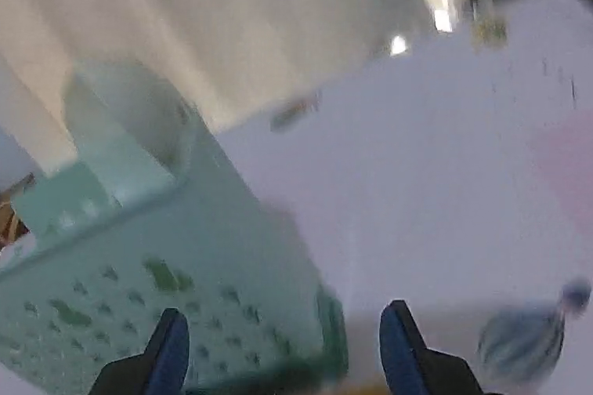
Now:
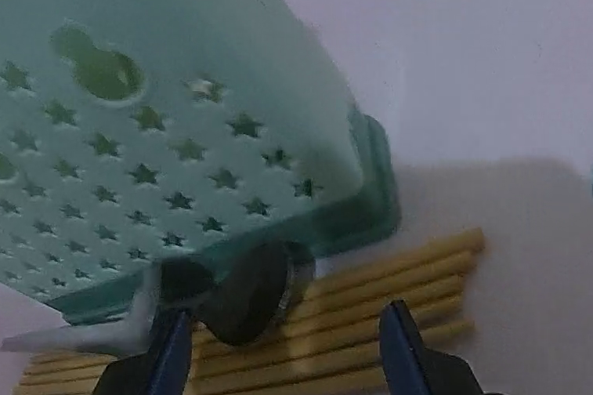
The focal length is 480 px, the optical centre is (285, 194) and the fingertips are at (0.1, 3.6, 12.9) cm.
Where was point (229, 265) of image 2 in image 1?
out of view
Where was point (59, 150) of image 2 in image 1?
[128, 318]
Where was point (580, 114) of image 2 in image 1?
[478, 290]
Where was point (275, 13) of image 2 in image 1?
[270, 239]
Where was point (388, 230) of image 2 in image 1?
[340, 374]
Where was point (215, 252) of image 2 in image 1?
[221, 386]
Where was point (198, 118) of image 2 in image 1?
[221, 307]
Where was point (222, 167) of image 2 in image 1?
[233, 334]
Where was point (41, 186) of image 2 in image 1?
[107, 336]
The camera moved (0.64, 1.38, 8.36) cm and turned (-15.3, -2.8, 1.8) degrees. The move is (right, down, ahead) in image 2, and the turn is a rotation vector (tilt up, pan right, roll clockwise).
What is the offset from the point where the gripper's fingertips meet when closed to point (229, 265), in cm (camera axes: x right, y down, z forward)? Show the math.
In image 1: out of view, so can't triangulate
Depth by eye ≈ 17.8 cm
Right of the camera = (x - centre x) × depth / focal length = (229 - 285) × 17.8 / 480 = -2.1 cm
Down from the camera = (y - centre y) × depth / focal length = (265 - 194) × 17.8 / 480 = 2.6 cm
Offset = (right, down, depth) - fingertips = (-2.1, 2.6, 17.8) - (0.1, 3.6, 12.9) = (-2.2, -1.0, 4.9) cm
Between the fingers? no
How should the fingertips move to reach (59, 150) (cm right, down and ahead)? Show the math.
In image 1: (128, 318)
Lens distortion: large, but it mostly cancels out here
Without the rotation = (128, 318) rotated by (15.3, 2.8, -1.8) degrees = (160, 191)
Parallax in x = 160 - 59 = 101 px
Pixels from centre = 160 - 285 = -125 px
Depth = (focal length × move right - pixels from centre × move ahead) / parallax = (480 × 0.64 - (-125) × 8.36) / 101 = (307.2 - (-1045)) / 101 = 1352.2 / 101 = 13.4 cm
Right of the camera ≈ -6.9 cm
Down from the camera ≈ -1.3 cm
Offset = (right, down, depth) - fingertips = (-6.9, -1.3, 13.4) - (0.1, 3.6, 12.9) = (-7.0, -4.9, 0.5) cm
Between the fingers? no
